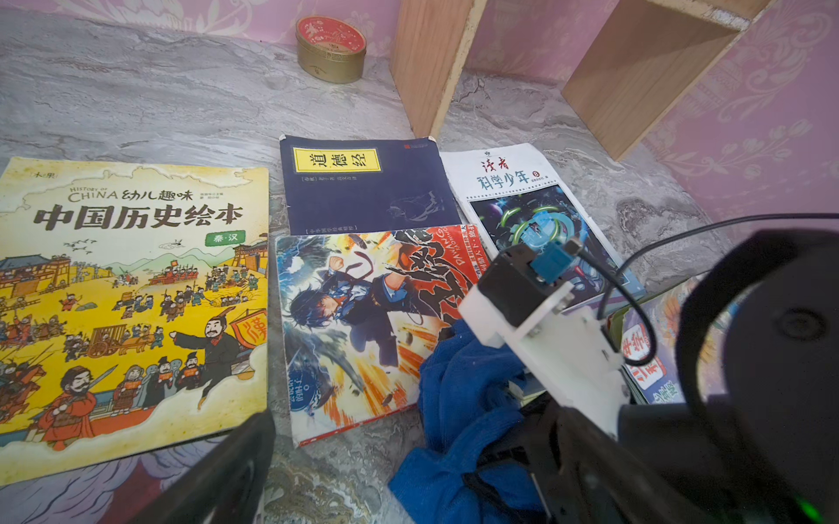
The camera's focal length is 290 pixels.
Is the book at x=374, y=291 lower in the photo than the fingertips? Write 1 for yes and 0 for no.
0.

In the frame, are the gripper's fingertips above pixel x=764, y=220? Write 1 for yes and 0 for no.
0.

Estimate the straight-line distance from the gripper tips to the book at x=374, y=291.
Distance is 6.6 in.

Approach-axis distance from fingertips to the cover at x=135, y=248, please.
Estimated 5.9 in.

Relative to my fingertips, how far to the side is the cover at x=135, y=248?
For the cover at x=135, y=248: 8.8 in to the left.

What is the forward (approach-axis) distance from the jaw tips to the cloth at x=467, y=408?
The cloth at x=467, y=408: 2.7 in.

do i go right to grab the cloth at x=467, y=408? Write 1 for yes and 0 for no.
1

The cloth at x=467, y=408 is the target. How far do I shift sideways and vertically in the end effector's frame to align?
Aligning the claw with the cloth at x=467, y=408 in the gripper frame takes 1.3 in to the right and 3.2 in down.

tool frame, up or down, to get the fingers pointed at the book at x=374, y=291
In the gripper's frame, the vertical direction toward the book at x=374, y=291 is down.

